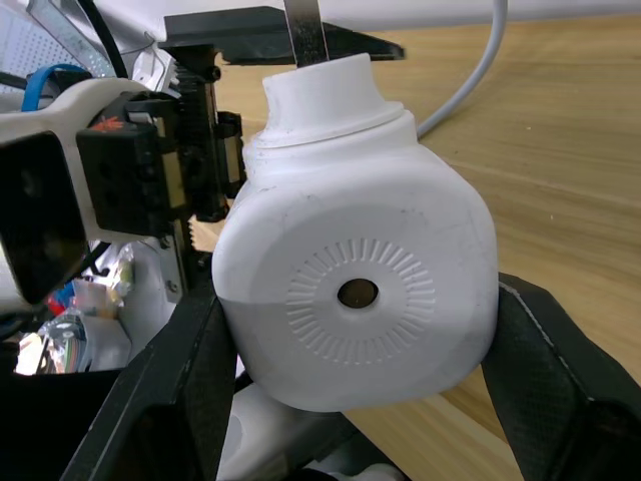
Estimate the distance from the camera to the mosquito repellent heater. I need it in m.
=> 0.080 meters
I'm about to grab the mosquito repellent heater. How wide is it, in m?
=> 0.053 meters
